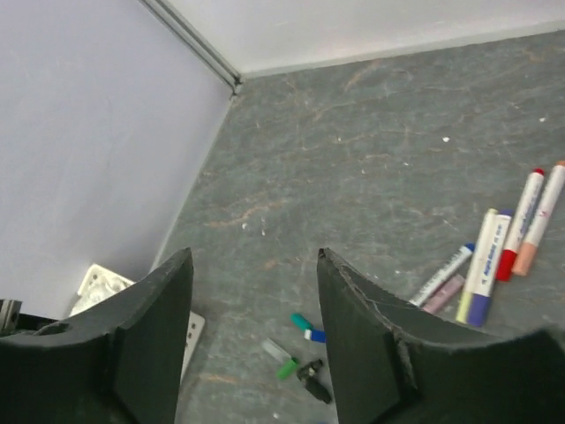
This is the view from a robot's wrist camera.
**Of the surface at <260, 227> and the surface at <509, 194>, which has the smaller depth?
(1) the surface at <260, 227> (2) the surface at <509, 194>**
2

**Of the surface at <365, 248> and the surface at <260, 75>, which has the smaller depth?
(1) the surface at <365, 248> (2) the surface at <260, 75>**
1

**Of the surface at <463, 289> and the surface at <301, 63>, which has the smaller depth?
(1) the surface at <463, 289> (2) the surface at <301, 63>**
1

